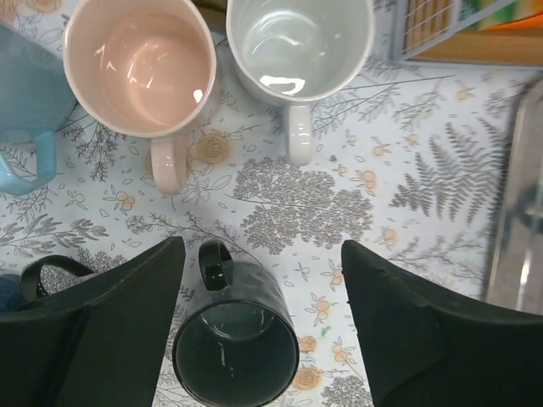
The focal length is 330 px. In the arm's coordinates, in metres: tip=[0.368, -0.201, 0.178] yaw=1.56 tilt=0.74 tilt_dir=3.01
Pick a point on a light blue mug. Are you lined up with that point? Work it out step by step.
Light blue mug: at (36, 97)
Going straight down, the gripper lands at: (245, 202)
Offset right in the picture ~ -0.136 m
Offset up in the picture ~ 0.078 m
Picture right, in the arm's axes = (cos(yaw), sin(yaw)) = (cos(1.56), sin(1.56)) = (0.011, 1.000)
Picture up, in the arm's axes = (-sin(yaw), cos(yaw)) = (-1.000, 0.011)
Move = offset right * picture right + offset up * picture up = -0.136 * (0.011, 1.000) + 0.078 * (-1.000, 0.011) = (-0.079, -0.135) m
New position = tip + move = (0.368, -0.201) + (-0.079, -0.135) = (0.289, -0.336) m
Distance to move = sqrt((-0.079)**2 + (-0.135)**2) = 0.156 m
Lined up (within 0.02 m)? 0.156 >= 0.02, so no
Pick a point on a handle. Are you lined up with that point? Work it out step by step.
Handle: at (297, 116)
Going straight down, the gripper lands at: (245, 202)
Offset right in the picture ~ 0.029 m
Offset up in the picture ~ 0.065 m
Picture right, in the arm's axes = (cos(yaw), sin(yaw)) = (cos(1.56), sin(1.56)) = (0.011, 1.000)
Picture up, in the arm's axes = (-sin(yaw), cos(yaw)) = (-1.000, 0.011)
Move = offset right * picture right + offset up * picture up = 0.029 * (0.011, 1.000) + 0.065 * (-1.000, 0.011) = (-0.065, 0.030) m
New position = tip + move = (0.368, -0.201) + (-0.065, 0.030) = (0.303, -0.171) m
Distance to move = sqrt((-0.065)**2 + 0.030**2) = 0.072 m
Lined up (within 0.02 m)? 0.072 >= 0.02, so no
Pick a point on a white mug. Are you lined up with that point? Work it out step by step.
White mug: at (299, 50)
Going straight down, the gripper lands at: (245, 202)
Offset right in the picture ~ 0.045 m
Offset up in the picture ~ 0.128 m
Picture right, in the arm's axes = (cos(yaw), sin(yaw)) = (cos(1.56), sin(1.56)) = (0.011, 1.000)
Picture up, in the arm's axes = (-sin(yaw), cos(yaw)) = (-1.000, 0.011)
Move = offset right * picture right + offset up * picture up = 0.045 * (0.011, 1.000) + 0.128 * (-1.000, 0.011) = (-0.128, 0.046) m
New position = tip + move = (0.368, -0.201) + (-0.128, 0.046) = (0.240, -0.155) m
Distance to move = sqrt((-0.128)**2 + 0.046**2) = 0.136 m
Lined up (within 0.02 m)? 0.136 >= 0.02, so no
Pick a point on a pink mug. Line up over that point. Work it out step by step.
Pink mug: at (142, 68)
Going straight down, the gripper lands at: (245, 202)
Offset right in the picture ~ -0.085 m
Offset up in the picture ~ 0.112 m
Picture right, in the arm's axes = (cos(yaw), sin(yaw)) = (cos(1.56), sin(1.56)) = (0.011, 1.000)
Picture up, in the arm's axes = (-sin(yaw), cos(yaw)) = (-1.000, 0.011)
Move = offset right * picture right + offset up * picture up = -0.085 * (0.011, 1.000) + 0.112 * (-1.000, 0.011) = (-0.113, -0.084) m
New position = tip + move = (0.368, -0.201) + (-0.113, -0.084) = (0.255, -0.285) m
Distance to move = sqrt((-0.113)**2 + (-0.084)**2) = 0.141 m
Lined up before the move (within 0.02 m)? 0.141 >= 0.02, so no
